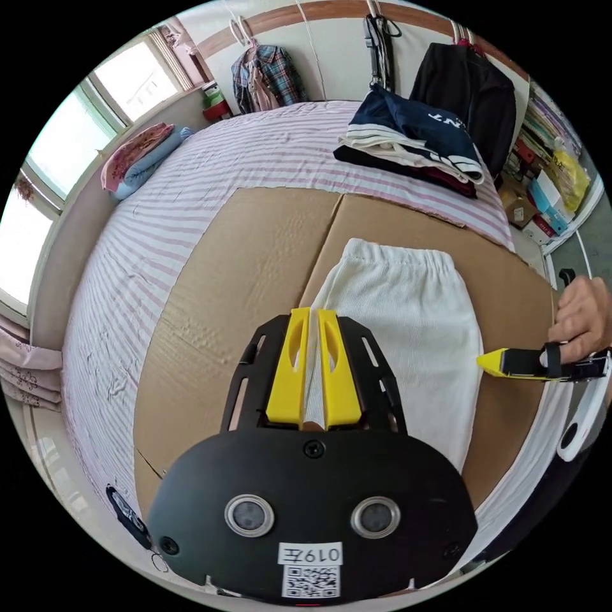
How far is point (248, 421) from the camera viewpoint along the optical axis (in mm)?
59

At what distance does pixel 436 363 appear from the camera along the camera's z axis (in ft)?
0.706

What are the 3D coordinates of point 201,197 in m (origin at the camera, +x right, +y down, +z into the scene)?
(-0.358, -0.379, 0.471)

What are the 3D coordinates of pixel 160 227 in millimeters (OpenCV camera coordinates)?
(-548, -309, 486)

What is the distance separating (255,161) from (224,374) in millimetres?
642

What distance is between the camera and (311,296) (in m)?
0.282

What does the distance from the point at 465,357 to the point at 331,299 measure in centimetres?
23.1

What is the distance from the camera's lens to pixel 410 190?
0.328 metres

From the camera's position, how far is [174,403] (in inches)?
10.79

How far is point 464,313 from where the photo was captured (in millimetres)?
213

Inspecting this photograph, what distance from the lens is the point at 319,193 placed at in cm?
34.4

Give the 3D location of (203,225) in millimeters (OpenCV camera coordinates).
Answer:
(-290, -237, 417)

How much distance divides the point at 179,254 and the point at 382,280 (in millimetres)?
506

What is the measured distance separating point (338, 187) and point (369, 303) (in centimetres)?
30.1

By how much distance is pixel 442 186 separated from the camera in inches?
12.36

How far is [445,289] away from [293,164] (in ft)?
1.654

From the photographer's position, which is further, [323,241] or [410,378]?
[323,241]

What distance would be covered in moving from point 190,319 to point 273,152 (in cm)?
58.7

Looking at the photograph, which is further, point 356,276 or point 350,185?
point 350,185

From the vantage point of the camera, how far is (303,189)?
35.8 cm

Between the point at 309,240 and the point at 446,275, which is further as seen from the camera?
the point at 309,240
